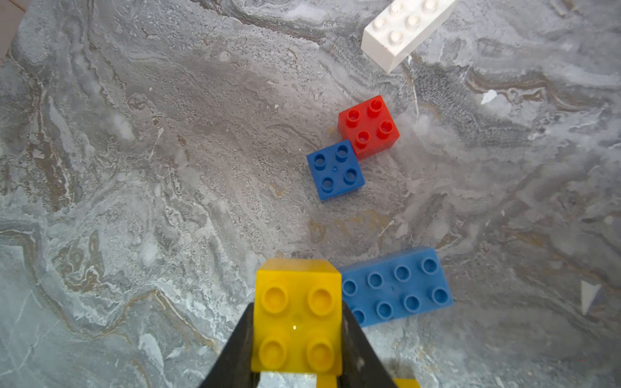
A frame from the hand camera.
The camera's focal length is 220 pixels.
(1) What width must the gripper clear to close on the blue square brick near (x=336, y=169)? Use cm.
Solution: 3.3
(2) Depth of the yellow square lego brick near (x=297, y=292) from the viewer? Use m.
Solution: 0.078
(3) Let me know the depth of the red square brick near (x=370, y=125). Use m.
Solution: 0.152
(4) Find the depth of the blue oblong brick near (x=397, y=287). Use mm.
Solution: 134
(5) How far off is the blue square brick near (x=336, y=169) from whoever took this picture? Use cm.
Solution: 14.8
